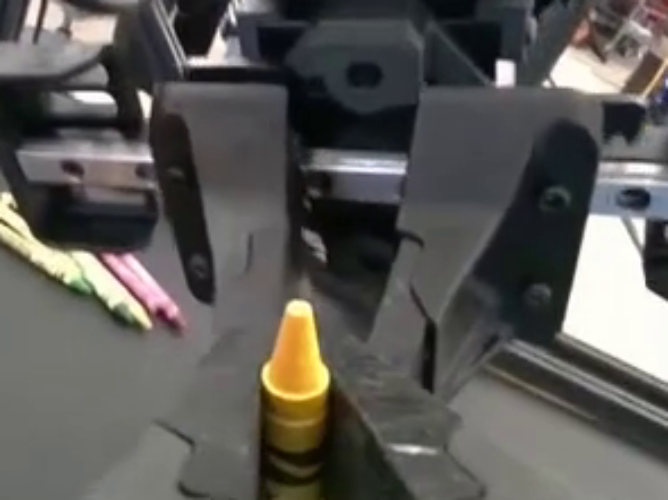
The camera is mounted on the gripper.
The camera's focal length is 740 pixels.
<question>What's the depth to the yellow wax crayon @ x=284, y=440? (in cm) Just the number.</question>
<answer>9.4</answer>
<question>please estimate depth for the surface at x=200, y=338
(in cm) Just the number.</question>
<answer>45.4</answer>
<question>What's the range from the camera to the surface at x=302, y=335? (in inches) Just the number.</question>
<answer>3.6</answer>
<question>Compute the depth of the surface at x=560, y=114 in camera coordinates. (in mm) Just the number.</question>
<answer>127</answer>
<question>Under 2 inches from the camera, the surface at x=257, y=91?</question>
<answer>No.</answer>
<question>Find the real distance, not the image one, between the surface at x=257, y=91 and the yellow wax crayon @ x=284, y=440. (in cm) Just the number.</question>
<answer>6.5</answer>
